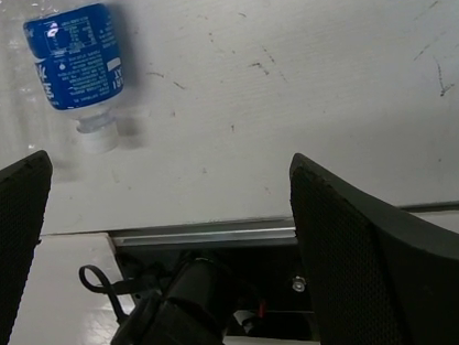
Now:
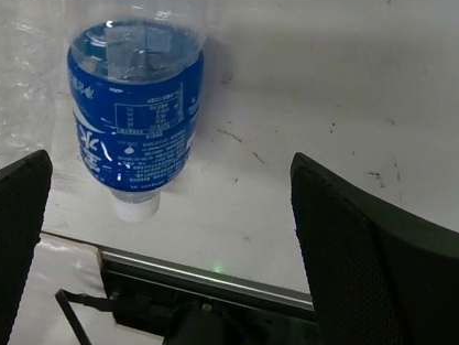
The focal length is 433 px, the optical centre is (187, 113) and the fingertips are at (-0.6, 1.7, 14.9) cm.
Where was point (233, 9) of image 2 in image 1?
out of view
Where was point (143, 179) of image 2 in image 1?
[79, 91]
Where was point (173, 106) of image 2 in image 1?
[81, 28]
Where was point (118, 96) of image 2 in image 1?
[45, 26]
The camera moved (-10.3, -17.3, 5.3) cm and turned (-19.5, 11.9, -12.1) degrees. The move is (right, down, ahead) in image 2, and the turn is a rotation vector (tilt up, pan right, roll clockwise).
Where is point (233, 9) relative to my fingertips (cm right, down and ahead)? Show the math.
In image 1: out of view, so can't triangulate
Depth ≈ 21.5 cm
Right of the camera = (x - centre x) · depth / focal length = (233 - 187) · 21.5 / 433 = 2.3 cm
Down from the camera = (y - centre y) · depth / focal length = (9 - 113) · 21.5 / 433 = -5.2 cm
From the fingertips = (right, down, depth) - fingertips = (2.3, -5.2, 21.5) - (-0.6, 1.7, 14.9) = (2.9, -6.9, 6.6) cm
Between the fingers? no
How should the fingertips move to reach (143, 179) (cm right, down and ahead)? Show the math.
In image 1: (79, 91)
Lens distortion: small
With the camera's turn undone = (79, 91) rotated by (19.5, -11.9, 12.1) degrees = (-13, -112)
Disparity in y = -112 - 179 = -291 px
Pixels from centre = -112 - 113 = -225 px
Depth = (focal length · move down - pixels from centre · move ahead) / disparity = (433 · (-17.3) - (-225) · 5.3) / (-291) = (-7490.9 - (-1192.5)) / (-291) = -6298.4 / (-291) = 21.6 cm
Right of the camera = (x - centre x) · depth / focal length = (143 - 187) · 21.6 / 433 = -2.2 cm
Down from the camera = (y - centre y) · depth / focal length = (179 - 113) · 21.6 / 433 = 3.3 cm
From the fingertips = (right, down, depth) - fingertips = (-2.2, 3.3, 21.6) - (-0.6, 1.7, 14.9) = (-1.6, 1.6, 6.7) cm
Between the fingers? no
